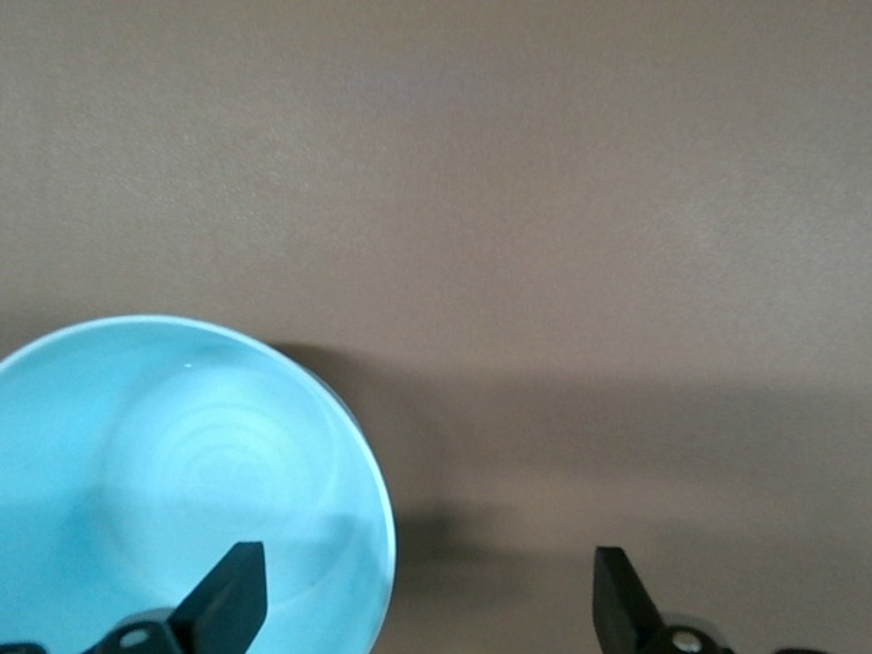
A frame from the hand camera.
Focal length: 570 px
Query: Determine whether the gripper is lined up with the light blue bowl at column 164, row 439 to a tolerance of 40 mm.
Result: no
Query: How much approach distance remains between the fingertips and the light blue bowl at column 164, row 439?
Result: about 0.024 m
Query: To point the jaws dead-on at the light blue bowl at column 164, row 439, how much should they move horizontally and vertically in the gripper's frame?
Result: 0.089 m to the left and 0.029 m up
